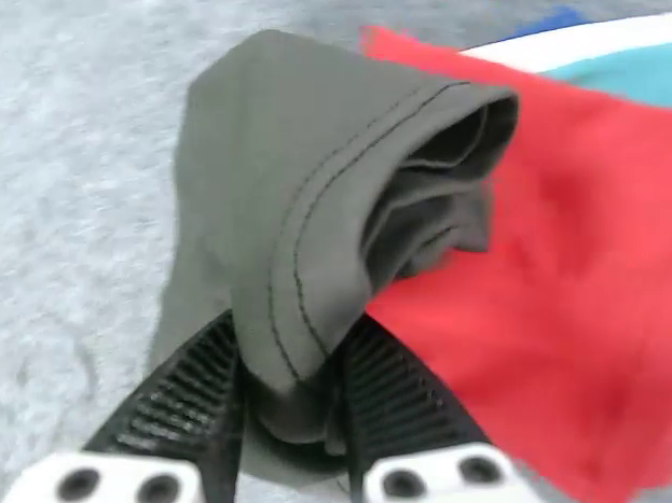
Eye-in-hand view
Of the point at column 27, row 212 and the teal shirt @ column 633, row 75, the lower depth value goes to the teal shirt @ column 633, row 75.
In this image, the depth of the point at column 68, row 348 is roughly 28 centimeters.
In camera coordinates, the point at column 98, row 222 has a depth of 27 centimeters.
